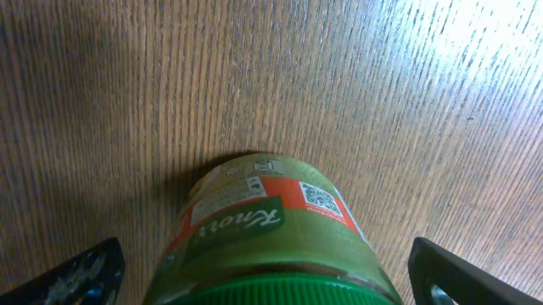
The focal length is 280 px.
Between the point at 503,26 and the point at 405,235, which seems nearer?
the point at 503,26

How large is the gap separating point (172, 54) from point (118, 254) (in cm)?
6.6

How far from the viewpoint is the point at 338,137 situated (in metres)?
0.107

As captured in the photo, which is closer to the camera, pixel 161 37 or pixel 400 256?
pixel 161 37

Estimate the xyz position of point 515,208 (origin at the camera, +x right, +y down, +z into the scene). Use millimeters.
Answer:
(113, 26, 125)

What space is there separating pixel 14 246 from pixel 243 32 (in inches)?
5.11

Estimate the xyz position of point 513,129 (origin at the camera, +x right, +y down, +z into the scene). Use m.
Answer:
(0.099, -0.009, 0.110)

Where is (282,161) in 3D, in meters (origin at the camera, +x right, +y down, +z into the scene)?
(0.005, 0.003, 0.096)

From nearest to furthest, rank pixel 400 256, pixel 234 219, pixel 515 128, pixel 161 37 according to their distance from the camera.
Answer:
1. pixel 234 219
2. pixel 161 37
3. pixel 515 128
4. pixel 400 256

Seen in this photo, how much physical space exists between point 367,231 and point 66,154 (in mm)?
128

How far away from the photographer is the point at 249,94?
0.098 m

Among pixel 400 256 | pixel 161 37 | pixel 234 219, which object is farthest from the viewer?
pixel 400 256

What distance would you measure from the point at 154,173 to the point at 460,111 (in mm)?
121

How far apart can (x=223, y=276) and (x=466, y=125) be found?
109 millimetres

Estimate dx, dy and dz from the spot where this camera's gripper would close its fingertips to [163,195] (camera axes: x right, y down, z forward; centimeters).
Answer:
(-4.3, -1.7, 1.7)

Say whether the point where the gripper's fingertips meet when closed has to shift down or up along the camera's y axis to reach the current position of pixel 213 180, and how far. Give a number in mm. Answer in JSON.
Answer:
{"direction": "up", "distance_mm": 25}

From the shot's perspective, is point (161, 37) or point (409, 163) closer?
point (161, 37)

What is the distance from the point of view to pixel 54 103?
95 mm

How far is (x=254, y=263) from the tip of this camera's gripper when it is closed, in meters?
0.046

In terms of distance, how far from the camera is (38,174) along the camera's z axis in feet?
0.343

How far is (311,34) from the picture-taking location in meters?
0.092

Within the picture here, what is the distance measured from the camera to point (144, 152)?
10.4 cm

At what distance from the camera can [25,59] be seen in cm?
9.0

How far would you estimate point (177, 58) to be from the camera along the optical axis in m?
0.093

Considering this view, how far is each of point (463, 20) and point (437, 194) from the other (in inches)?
2.73

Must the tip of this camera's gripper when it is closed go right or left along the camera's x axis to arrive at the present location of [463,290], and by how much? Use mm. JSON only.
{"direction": "right", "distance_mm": 46}

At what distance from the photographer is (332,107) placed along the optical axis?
10.2 centimetres
